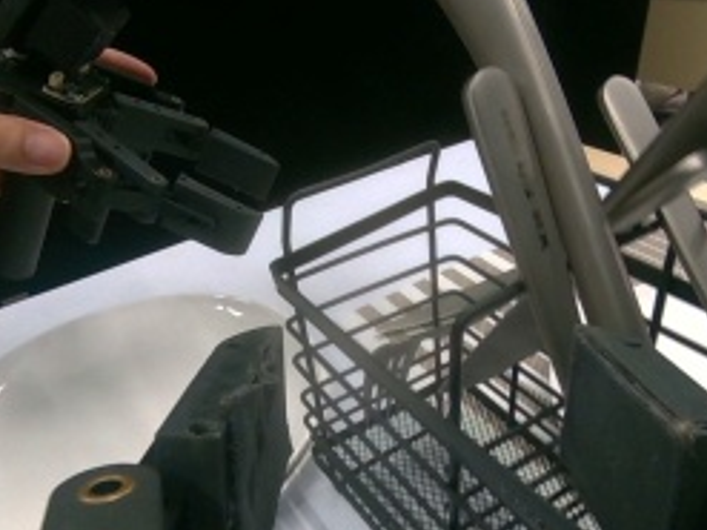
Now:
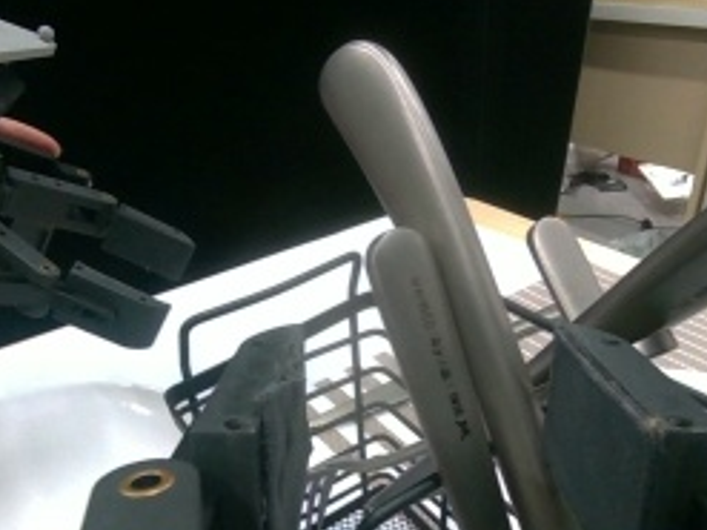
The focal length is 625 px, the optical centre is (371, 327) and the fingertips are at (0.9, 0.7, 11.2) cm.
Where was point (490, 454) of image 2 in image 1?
[567, 270]
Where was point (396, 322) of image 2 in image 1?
[488, 149]
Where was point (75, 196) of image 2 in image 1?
[172, 119]
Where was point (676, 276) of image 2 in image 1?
out of view
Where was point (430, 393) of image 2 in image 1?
[516, 209]
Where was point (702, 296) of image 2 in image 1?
out of view
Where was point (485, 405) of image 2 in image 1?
[562, 218]
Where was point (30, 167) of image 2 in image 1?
[133, 93]
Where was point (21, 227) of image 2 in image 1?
[129, 144]
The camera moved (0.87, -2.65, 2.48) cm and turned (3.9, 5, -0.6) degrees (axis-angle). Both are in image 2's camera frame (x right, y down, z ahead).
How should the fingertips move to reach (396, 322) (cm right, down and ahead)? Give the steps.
Match in image 1: (488, 149)
Lens distortion: small
Without the rotation = (488, 149) rotated by (-3.9, -5, 0.6) degrees = (432, 197)
Parallax in y = 197 − 322 = -125 px
Pixels from centre = 197 − 327 = -130 px
Depth = (focal length × move down − pixels from centre × move ahead) / parallax = (625 × (-2.65) − (-130) × 2.48) / (-125) = (-1656.25 − (-322.4)) / (-125) = -1333.85 / (-125) = 10.7 cm
Right of the camera = (x − centre x) × depth / focal length = (396 − 371) × 10.7 / 625 = 0.4 cm
Down from the camera = (y − centre y) × depth / focal length = (322 − 327) × 10.7 / 625 = -0.1 cm
From the fingertips = (right, down, depth) − fingertips = (0.4, -0.1, 10.7) − (0.9, 0.7, 11.2) = (-0.5, -0.8, -0.5) cm
Between the fingers? yes
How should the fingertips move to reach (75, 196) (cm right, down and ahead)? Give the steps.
Match in image 1: (172, 119)
Lens distortion: small
Without the rotation = (172, 119) rotated by (-3.9, -5, 0.6) degrees = (117, 157)
Parallax in x = 117 − 75 = 42 px
Pixels from centre = 117 − 371 = -254 px
Depth = (focal length × move right − pixels from centre × move ahead) / parallax = (625 × 0.87 − (-254) × 2.48) / 42 = (543.75 − (-629.92)) / 42 = 1173.67 / 42 = 27.9 cm
Right of the camera = (x − centre x) × depth / focal length = (75 − 371) × 27.9 / 625 = -13.2 cm
Down from the camera = (y − centre y) × depth / focal length = (196 − 327) × 27.9 / 625 = -5.8 cm
From the fingertips = (right, down, depth) − fingertips = (-13.2, -5.8, 27.9) − (0.9, 0.7, 11.2) = (-14.1, -6.5, 16.7) cm
Between the fingers? no
